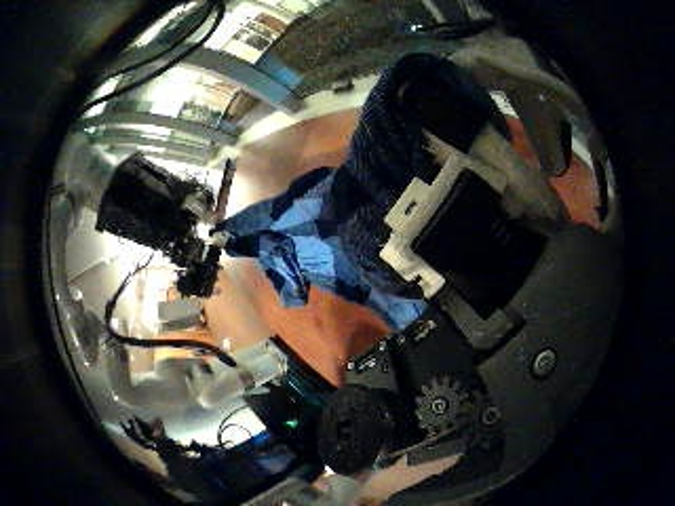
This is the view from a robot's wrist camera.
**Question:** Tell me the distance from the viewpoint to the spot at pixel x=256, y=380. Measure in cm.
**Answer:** 39.5 cm or so.

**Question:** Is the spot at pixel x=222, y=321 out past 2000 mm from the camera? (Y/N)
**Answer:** Y

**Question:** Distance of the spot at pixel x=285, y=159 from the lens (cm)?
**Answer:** Around 40.6 cm.

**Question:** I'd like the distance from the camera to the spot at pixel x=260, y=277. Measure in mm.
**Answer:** About 465 mm from the camera.

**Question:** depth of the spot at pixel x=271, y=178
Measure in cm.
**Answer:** Approximately 44.7 cm.

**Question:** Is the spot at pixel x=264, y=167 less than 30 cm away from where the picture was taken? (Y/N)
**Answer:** N

